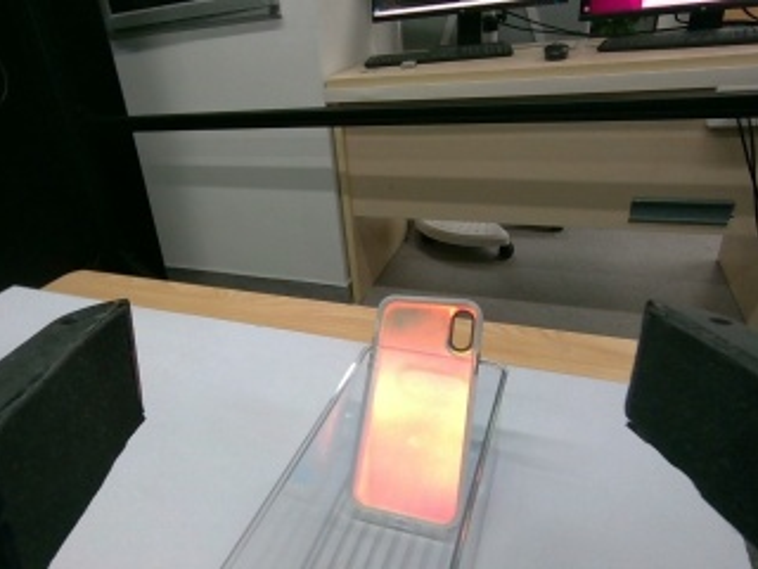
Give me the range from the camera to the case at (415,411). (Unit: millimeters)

Approximately 339 mm

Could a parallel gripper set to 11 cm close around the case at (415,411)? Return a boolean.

True

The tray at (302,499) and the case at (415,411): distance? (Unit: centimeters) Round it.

Approximately 9 cm

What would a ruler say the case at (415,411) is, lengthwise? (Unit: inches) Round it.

Approximately 6 in

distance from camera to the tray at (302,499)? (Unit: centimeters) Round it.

Approximately 29 cm

